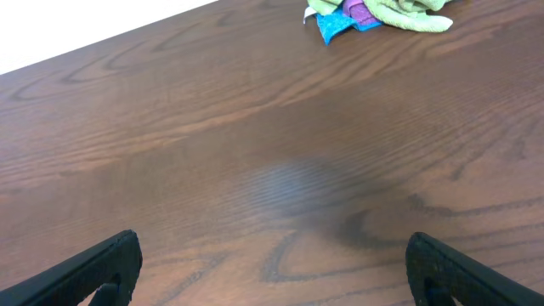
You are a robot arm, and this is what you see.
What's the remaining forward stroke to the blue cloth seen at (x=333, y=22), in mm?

421 millimeters

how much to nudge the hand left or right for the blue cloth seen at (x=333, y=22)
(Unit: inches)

Right 4.0 inches

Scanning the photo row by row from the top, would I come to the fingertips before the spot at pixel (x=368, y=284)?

Yes

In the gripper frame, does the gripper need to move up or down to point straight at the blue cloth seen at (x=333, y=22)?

Up

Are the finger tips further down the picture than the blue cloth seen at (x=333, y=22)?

Yes

